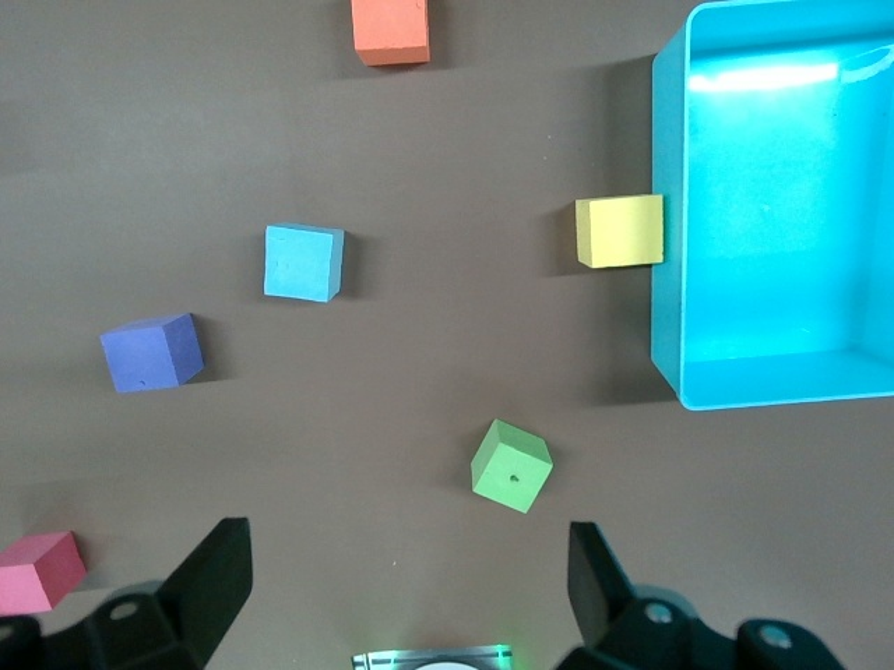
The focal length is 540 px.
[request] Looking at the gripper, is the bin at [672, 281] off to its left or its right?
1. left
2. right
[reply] 2
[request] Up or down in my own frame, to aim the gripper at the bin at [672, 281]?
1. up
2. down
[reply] 1
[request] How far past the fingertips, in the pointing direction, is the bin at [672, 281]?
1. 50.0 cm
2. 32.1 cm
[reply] 2
